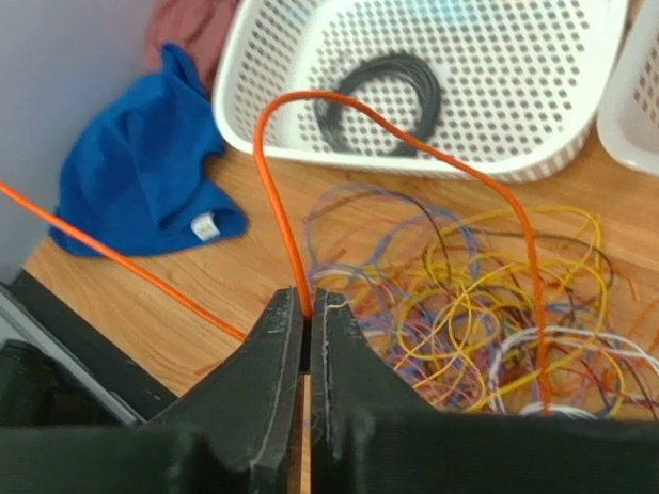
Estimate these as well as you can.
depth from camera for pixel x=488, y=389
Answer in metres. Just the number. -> 0.496
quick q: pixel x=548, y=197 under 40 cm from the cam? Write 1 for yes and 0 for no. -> 0
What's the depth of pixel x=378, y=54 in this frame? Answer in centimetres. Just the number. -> 67.5
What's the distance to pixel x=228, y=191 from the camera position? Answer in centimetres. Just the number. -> 71.3
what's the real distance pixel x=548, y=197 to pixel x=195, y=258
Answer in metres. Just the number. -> 0.341
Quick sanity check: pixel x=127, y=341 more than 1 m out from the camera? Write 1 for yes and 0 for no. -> 0
